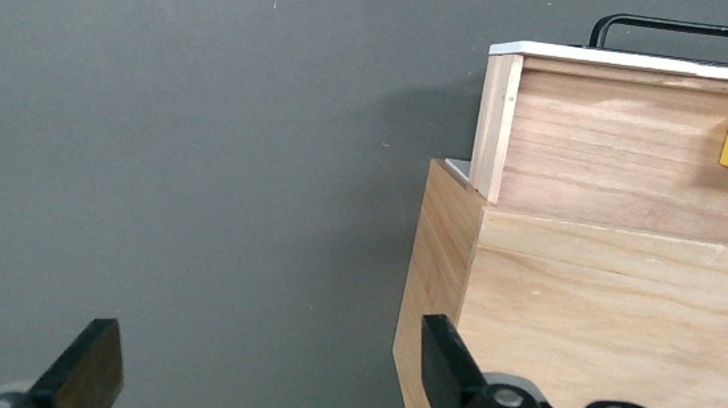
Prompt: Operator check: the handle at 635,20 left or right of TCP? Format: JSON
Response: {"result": "right"}

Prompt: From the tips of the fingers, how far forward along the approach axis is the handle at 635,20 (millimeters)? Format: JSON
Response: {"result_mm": 274}

